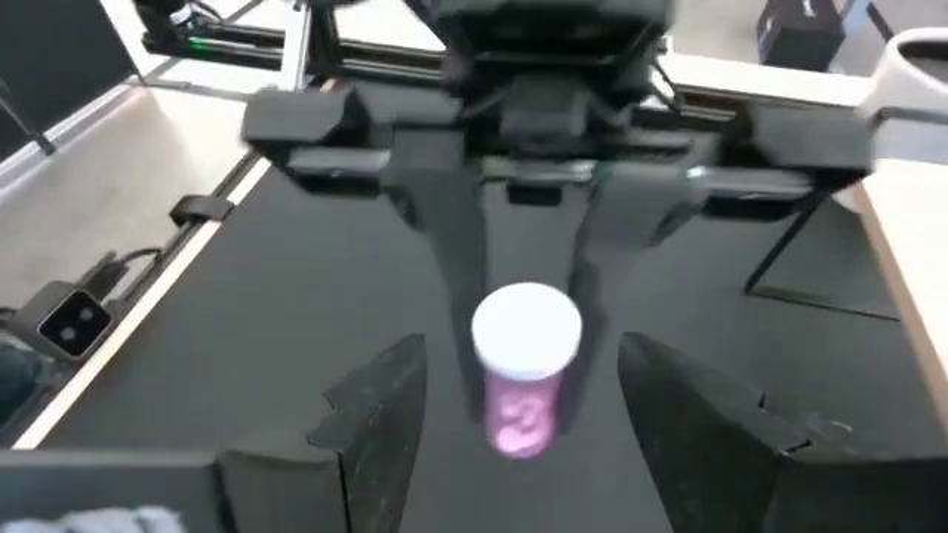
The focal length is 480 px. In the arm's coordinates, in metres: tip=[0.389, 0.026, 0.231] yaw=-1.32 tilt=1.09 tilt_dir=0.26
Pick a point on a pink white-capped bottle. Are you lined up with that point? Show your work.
Pink white-capped bottle: pixel (528, 320)
Where the gripper would land if lowered vertically: (518, 381)
Offset right in the image ≈ 0.003 m
Offset up in the image ≈ 0.016 m
Image right, in the arm's axes = (cos(yaw), sin(yaw)) = (cos(-1.32), sin(-1.32)) = (0.248, -0.969)
Image up, in the arm's axes = (-sin(yaw), cos(yaw)) = (0.969, 0.248)
Move = offset right * image right + offset up * image up = 0.003 * (0.248, -0.969) + 0.016 * (0.969, 0.248) = (0.016, 0.001) m
Goal = tip + move = (0.389, 0.026) + (0.016, 0.001) = (0.405, 0.027) m
Length of the move = sqrt(0.016^2 + 0.001^2) = 0.016 m
Lined up (within 0.02 m)? 0.016 < 0.02, so yes
